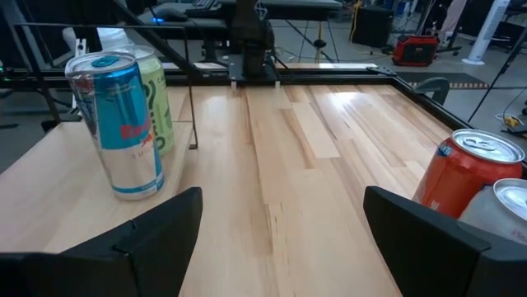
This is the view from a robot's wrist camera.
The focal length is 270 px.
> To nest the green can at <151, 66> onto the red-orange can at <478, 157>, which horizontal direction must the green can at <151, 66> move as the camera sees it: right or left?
Right
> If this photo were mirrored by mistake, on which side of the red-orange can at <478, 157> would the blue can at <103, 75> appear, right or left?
Right
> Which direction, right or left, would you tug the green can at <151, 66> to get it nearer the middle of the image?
Right
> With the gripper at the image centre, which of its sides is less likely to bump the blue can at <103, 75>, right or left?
Right
